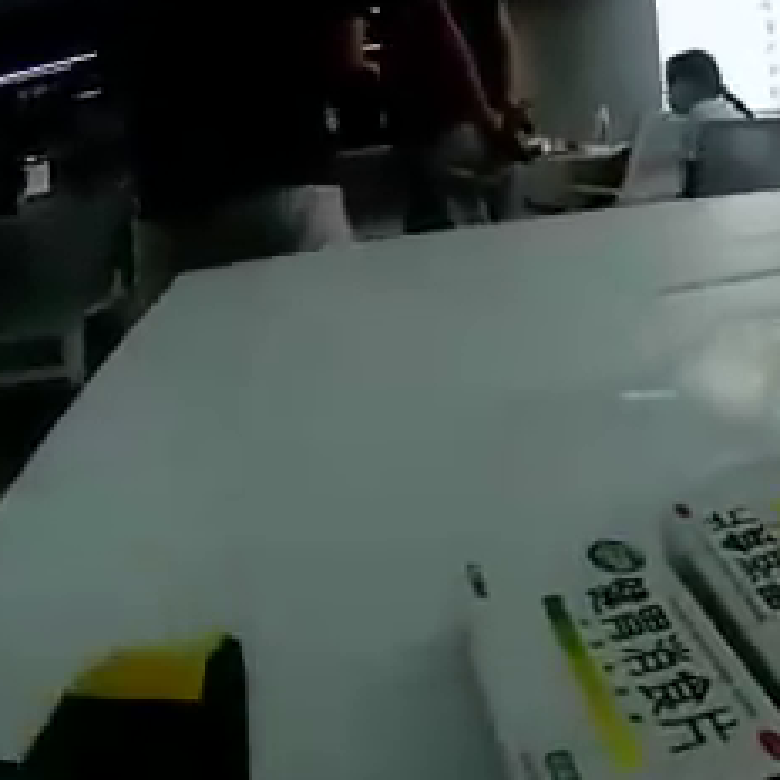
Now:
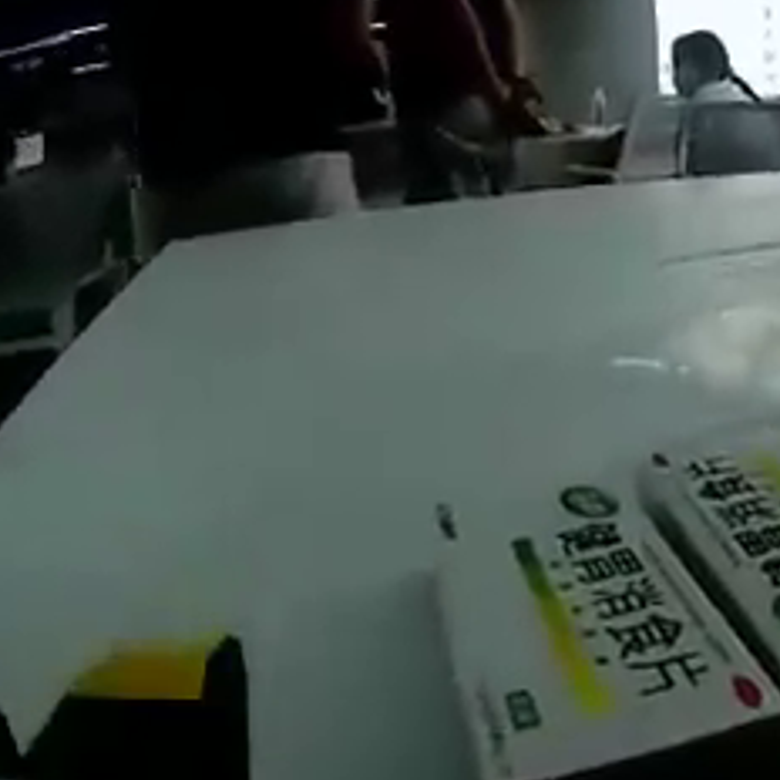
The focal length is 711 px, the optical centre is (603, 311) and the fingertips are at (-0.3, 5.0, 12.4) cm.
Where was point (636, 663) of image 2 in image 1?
[668, 719]
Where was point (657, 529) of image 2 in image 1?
[683, 584]
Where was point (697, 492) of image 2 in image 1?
[719, 544]
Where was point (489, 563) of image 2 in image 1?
[521, 621]
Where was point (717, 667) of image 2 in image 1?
[745, 721]
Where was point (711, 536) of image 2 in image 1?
[735, 589]
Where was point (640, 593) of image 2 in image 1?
[669, 650]
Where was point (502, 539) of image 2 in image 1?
[533, 597]
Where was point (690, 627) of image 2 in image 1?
[719, 682]
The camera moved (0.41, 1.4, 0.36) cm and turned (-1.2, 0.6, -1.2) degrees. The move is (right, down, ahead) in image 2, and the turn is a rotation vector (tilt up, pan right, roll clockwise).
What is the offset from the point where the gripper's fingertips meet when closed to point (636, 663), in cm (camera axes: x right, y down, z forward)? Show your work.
Same point in image 1: (668, 719)
Lens distortion: too large to triangulate
Estimated depth ≈ 14.0 cm
Right of the camera ≈ 0.7 cm
Down from the camera ≈ 7.6 cm
Offset = (right, down, depth) - fingertips = (0.7, 7.6, 14.0) - (-0.3, 5.0, 12.4) = (1.0, 2.6, 1.6) cm
Between the fingers? no
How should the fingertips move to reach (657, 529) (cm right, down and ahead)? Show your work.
Same point in image 1: (683, 584)
Lens distortion: too large to triangulate
Estimated depth ≈ 20.5 cm
Right of the camera ≈ 1.6 cm
Down from the camera ≈ 6.5 cm
Offset = (right, down, depth) - fingertips = (1.6, 6.5, 20.5) - (-0.3, 5.0, 12.4) = (1.9, 1.5, 8.1) cm
Between the fingers? no
